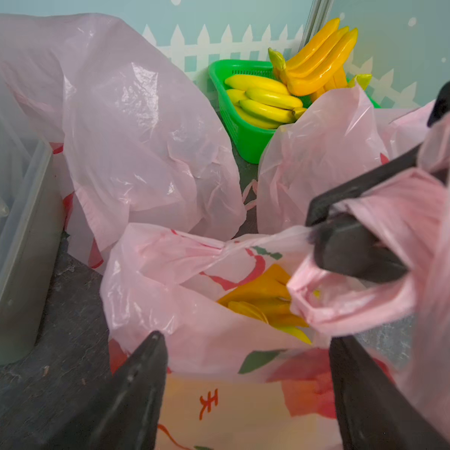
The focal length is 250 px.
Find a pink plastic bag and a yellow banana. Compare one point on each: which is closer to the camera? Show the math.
Pink plastic bag: pixel (105, 97), depth ≈ 21.9 cm
Yellow banana: pixel (302, 86), depth ≈ 57.7 cm
Compare the depths: 21.9 < 57.7
Answer: pink plastic bag
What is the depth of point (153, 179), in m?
0.225
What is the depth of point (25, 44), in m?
0.254
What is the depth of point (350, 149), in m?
0.278
